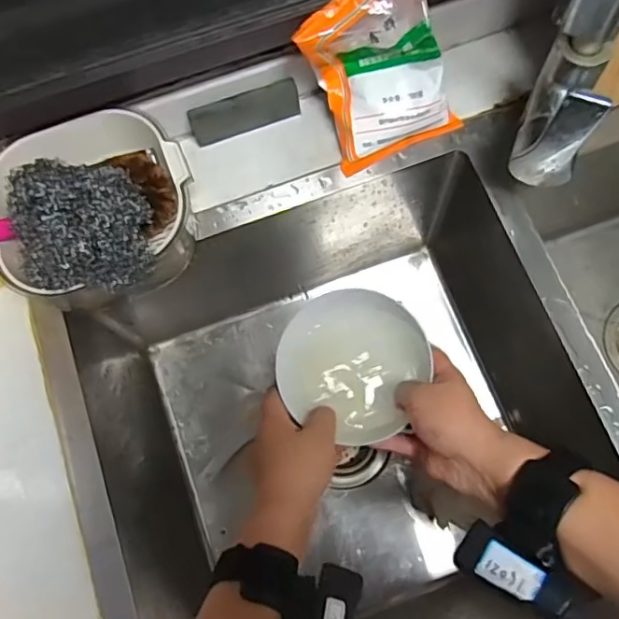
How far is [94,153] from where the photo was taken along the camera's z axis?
0.462m

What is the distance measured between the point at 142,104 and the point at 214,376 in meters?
0.304

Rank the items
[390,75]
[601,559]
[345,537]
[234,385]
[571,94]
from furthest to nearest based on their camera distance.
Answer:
[234,385], [345,537], [390,75], [571,94], [601,559]

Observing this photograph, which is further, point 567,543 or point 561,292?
point 561,292

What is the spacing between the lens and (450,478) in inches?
15.42

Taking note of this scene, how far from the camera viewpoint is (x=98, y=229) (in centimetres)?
40.9

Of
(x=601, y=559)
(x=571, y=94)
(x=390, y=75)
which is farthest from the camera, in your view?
(x=390, y=75)

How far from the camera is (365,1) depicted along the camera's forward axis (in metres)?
0.434

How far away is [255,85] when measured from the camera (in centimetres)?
50.7

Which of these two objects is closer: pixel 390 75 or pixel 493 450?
pixel 493 450

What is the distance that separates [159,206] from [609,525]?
39.2 cm

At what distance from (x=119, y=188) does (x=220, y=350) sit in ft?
0.907

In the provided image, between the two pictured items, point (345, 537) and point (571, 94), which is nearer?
point (571, 94)

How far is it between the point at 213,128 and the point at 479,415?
339mm

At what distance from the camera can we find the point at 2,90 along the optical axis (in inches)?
17.09

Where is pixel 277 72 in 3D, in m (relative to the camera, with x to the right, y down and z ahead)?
(-0.027, -0.208, 0.504)

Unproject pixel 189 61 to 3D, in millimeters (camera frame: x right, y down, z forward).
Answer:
(-99, -205, 477)

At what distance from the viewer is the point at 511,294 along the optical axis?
1.660 ft

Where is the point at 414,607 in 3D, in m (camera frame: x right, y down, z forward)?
(0.109, 0.309, 0.563)

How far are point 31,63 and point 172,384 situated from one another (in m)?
0.343

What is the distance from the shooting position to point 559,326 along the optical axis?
17.92 inches

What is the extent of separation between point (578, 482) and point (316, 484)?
176 millimetres

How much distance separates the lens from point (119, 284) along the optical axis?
0.410 m
